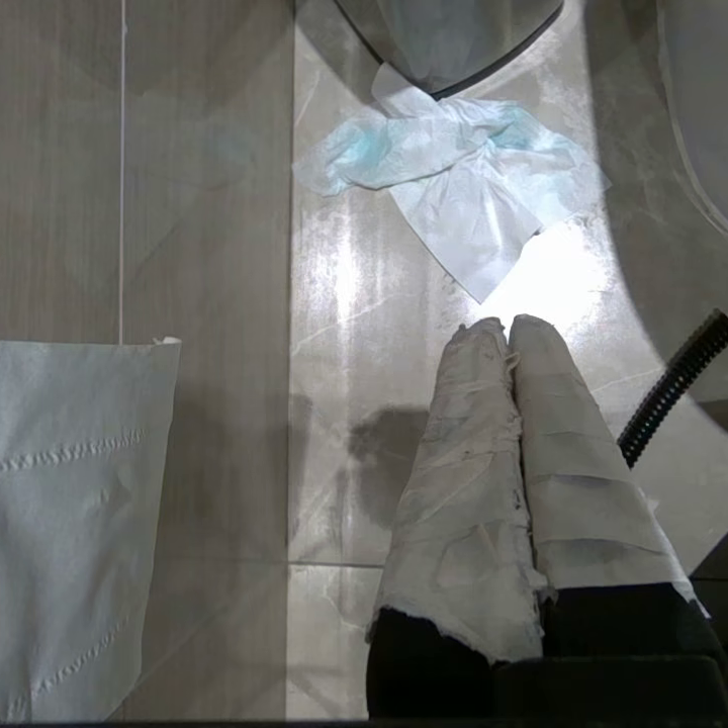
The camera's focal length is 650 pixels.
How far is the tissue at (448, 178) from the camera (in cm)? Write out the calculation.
Real size ~ 13.9 cm
Edge pixels: (414, 230), (500, 101)
Apparent size = sqrt((500 - 414)**2 + (230 - 101)**2) = 155 px
Distance = focal length * real size / apparent size = 650 * 13.9 / 155 = 58.3 cm
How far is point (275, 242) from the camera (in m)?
0.564
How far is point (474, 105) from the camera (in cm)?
58.4
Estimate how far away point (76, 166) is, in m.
0.293
